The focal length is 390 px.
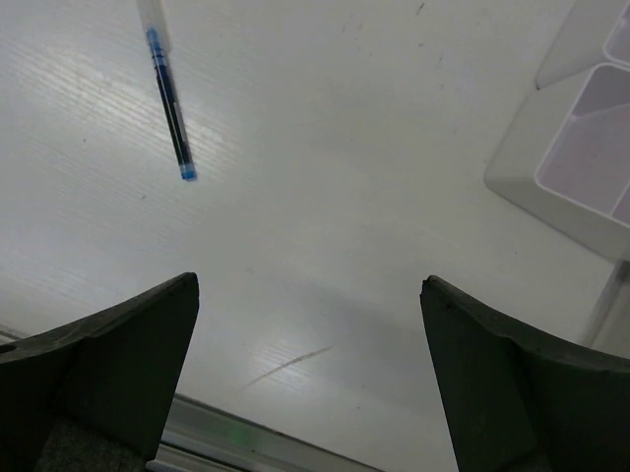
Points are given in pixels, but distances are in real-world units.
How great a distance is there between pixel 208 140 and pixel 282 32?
101mm

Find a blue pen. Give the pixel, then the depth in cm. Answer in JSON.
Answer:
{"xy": [169, 108], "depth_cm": 29.0}

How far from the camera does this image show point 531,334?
8.8 cm

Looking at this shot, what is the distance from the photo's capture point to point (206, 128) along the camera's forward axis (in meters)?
0.299

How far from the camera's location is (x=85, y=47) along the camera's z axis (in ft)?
0.932

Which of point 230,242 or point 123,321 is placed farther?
point 230,242

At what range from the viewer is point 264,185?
30.8 cm

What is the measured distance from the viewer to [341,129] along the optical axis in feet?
1.019

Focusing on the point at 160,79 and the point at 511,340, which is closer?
the point at 511,340

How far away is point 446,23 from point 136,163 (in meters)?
0.272

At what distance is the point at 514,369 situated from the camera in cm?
7.7

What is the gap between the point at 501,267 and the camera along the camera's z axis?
337mm

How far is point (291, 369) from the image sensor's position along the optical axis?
1.068 ft

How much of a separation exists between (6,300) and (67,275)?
0.162 ft

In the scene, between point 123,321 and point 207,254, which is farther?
point 207,254

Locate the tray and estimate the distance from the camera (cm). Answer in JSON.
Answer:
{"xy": [581, 167], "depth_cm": 29.1}

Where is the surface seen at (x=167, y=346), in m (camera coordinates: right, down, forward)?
(-0.049, 0.036, 0.121)

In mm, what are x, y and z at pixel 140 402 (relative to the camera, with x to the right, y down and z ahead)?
(-50, 46, 104)

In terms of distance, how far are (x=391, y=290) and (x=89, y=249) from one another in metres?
0.245
